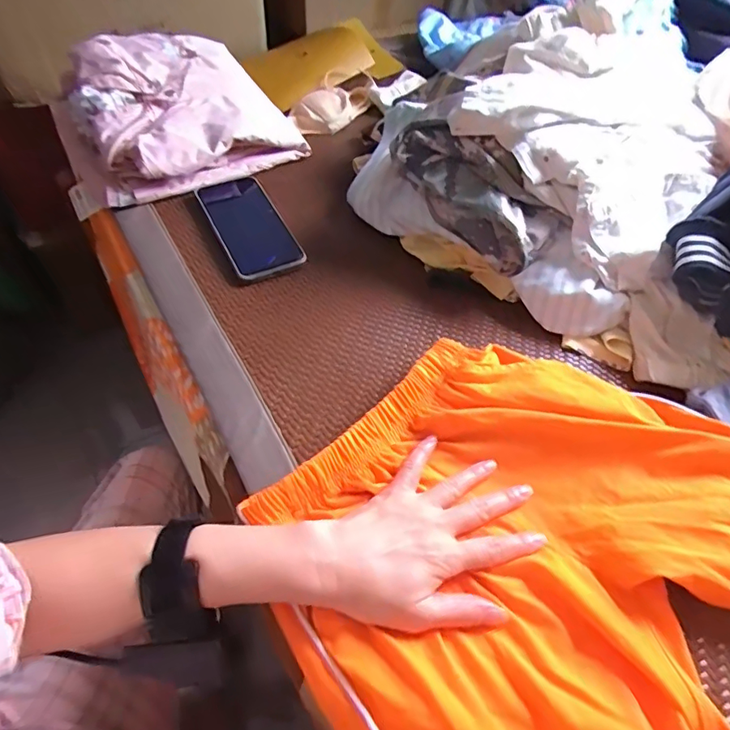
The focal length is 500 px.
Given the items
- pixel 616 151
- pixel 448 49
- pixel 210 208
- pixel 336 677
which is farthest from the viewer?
pixel 448 49

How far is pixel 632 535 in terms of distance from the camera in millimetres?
360

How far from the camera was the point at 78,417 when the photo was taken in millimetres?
1144

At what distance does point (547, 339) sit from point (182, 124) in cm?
48.4

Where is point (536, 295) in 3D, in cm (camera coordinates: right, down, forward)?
(17.2, -7.0, 50.1)

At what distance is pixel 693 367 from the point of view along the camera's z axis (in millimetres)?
467

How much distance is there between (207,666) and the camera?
32.8 centimetres

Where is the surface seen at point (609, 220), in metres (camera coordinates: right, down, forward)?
(0.238, -0.141, 0.487)

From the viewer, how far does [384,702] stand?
0.307 meters

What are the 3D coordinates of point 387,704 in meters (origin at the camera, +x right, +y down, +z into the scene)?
(0.014, 0.207, 0.306)

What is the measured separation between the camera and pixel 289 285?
0.528 metres

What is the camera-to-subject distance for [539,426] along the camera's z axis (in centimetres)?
41.1

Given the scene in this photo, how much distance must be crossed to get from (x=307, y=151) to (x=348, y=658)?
0.577m

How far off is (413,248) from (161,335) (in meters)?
0.285

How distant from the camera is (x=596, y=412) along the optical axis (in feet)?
1.339

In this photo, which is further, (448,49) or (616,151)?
(448,49)

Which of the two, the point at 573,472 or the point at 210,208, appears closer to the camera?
the point at 573,472

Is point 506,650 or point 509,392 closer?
point 506,650

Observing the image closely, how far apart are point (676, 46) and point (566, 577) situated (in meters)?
0.701

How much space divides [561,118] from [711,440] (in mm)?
321

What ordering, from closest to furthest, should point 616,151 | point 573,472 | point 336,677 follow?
1. point 336,677
2. point 573,472
3. point 616,151

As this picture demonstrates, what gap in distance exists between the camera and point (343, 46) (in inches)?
29.67

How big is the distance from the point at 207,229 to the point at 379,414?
31.8 centimetres
